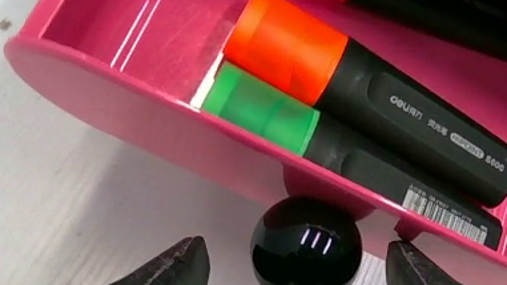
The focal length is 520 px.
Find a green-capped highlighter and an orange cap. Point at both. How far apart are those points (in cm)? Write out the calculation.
Green-capped highlighter: pixel (238, 97), depth ~ 15.2 cm
Orange cap: pixel (280, 44), depth ~ 15.6 cm
Difference in the image plane ~ 2.0 cm
Depth difference = 15.6 - 15.2 = 0.4 cm
Distance = sqrt(difference in the image plane**2 + depth difference**2) = sqrt(2.0**2 + 0.4**2) = 2.0 cm
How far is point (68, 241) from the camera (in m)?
0.254
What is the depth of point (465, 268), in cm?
15.6
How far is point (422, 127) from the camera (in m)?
0.166
